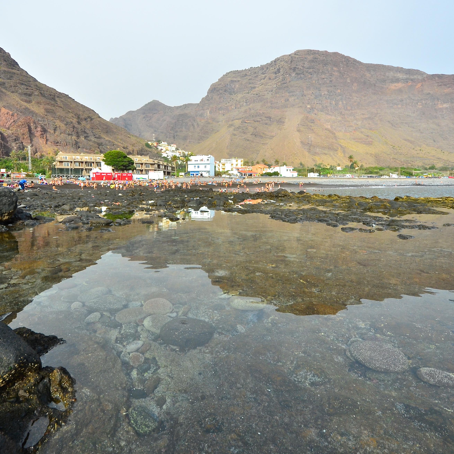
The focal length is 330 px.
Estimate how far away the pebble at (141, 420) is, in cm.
293.8
